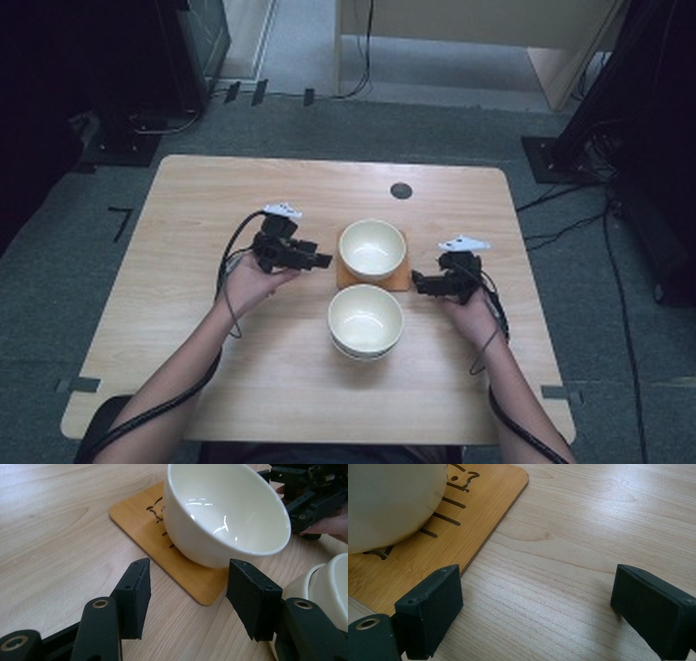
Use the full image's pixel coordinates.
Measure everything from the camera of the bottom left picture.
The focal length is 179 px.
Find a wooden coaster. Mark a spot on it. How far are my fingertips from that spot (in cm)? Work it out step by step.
Where the fingertips would meet: at (189, 574), depth ≈ 11.4 cm
Wooden coaster: at (140, 513), depth ≈ 19.1 cm
Forward = object depth - fingertip depth = 19.1 - 11.4 = 7.7 cm
Right of the fingertips ≈ -4.5 cm
Down from the fingertips ≈ -6.0 cm
Distance = sqrt(forward^2 + right^2 + down^2) = sqrt(7.7^2 + (-4.5)^2 + (-6.0)^2) = 10.7 cm
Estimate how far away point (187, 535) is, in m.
0.14
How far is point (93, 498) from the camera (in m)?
0.18
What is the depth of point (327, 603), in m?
0.11
